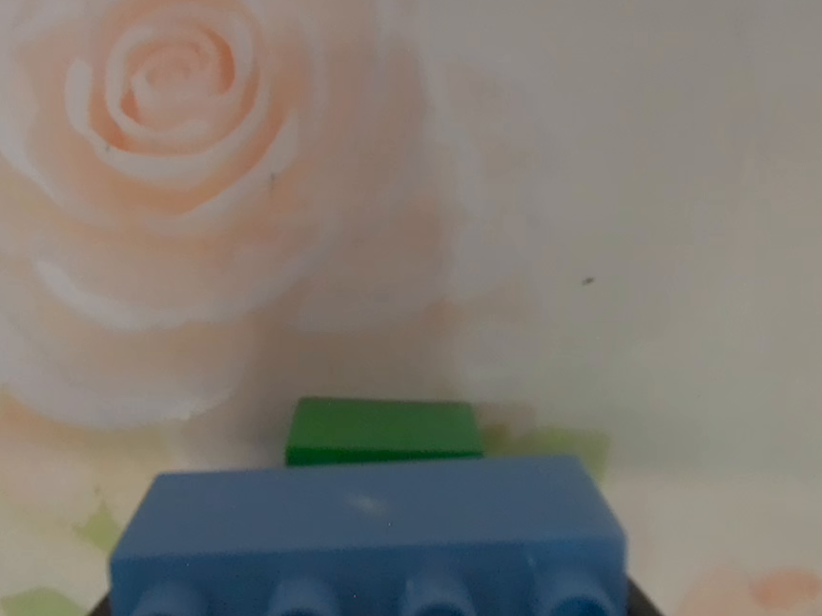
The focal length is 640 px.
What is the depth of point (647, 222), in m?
0.116
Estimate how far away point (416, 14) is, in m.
0.112
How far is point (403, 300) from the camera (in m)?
0.119
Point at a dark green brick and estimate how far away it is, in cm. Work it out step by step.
Position in the image: (341, 427)
Endpoints: (290, 432), (475, 423)
Apparent size = sqrt((475 - 290)^2 + (432 - 423)^2) = 185 px
True size ≈ 3.3 cm
Distance from the camera = focal length * true size / apparent size = 640 * 3.3 / 185 = 11.4 cm
